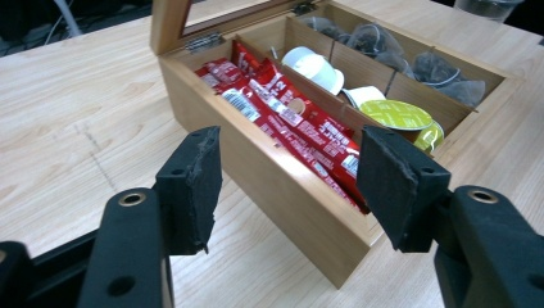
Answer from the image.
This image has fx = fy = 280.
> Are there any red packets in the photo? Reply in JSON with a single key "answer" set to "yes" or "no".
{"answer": "yes"}
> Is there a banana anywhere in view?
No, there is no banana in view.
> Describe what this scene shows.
An open wooden box with several compartments sits on a light wood-grain surface. It holds shiny packets, some white and green items, and dark items in clear wrapping. Two black gripper fingers reach in from the bottom of the view, on either side of the box's near wall.
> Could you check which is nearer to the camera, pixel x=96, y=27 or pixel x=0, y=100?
pixel x=0, y=100
